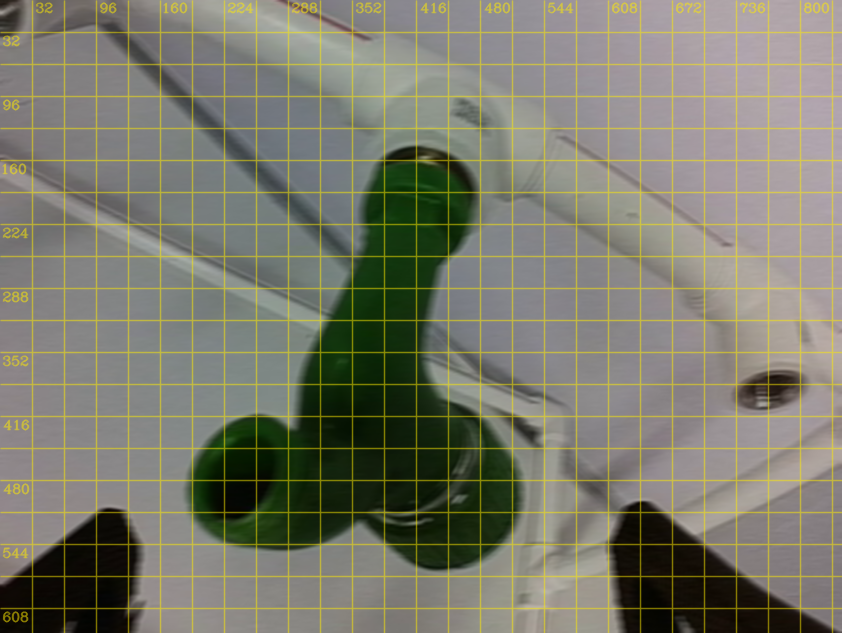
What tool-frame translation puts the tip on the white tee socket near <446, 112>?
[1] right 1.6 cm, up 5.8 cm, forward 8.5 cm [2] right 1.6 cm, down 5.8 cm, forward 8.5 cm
1
